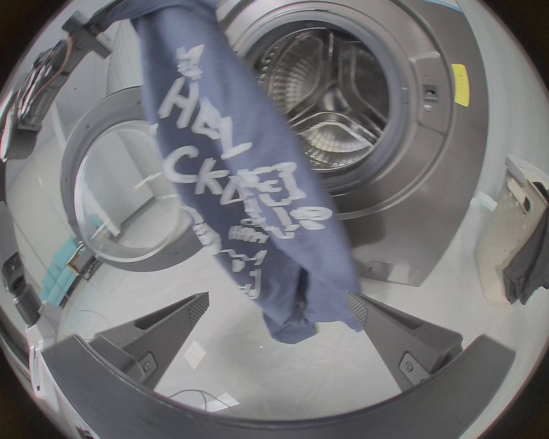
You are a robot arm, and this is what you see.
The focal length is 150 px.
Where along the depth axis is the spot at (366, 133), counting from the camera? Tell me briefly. Relative to the camera, the spot at (366, 133) sits at a depth of 0.387 m.
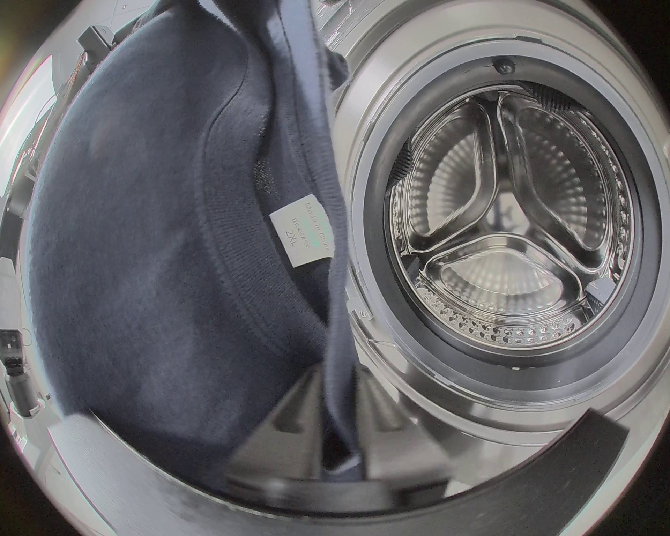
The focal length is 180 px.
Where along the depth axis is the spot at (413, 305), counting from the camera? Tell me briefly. Relative to the camera, the spot at (413, 305) sits at a depth of 0.239 m.
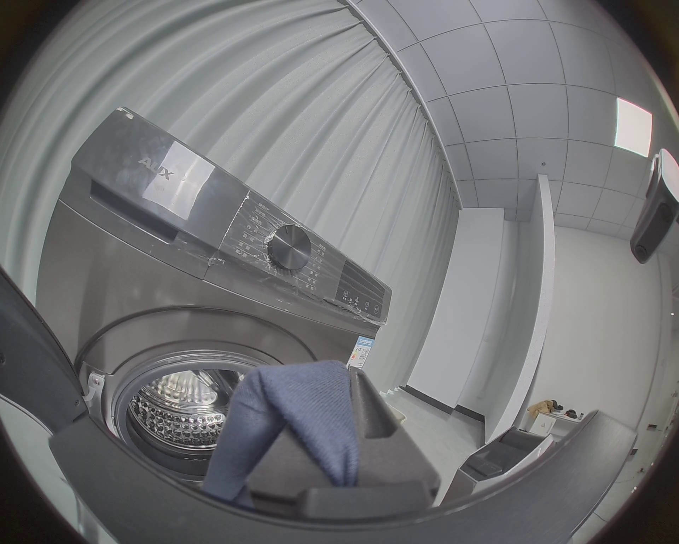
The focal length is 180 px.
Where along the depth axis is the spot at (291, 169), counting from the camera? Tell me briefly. Relative to the camera, the spot at (291, 169) sits at a depth of 0.749 m.
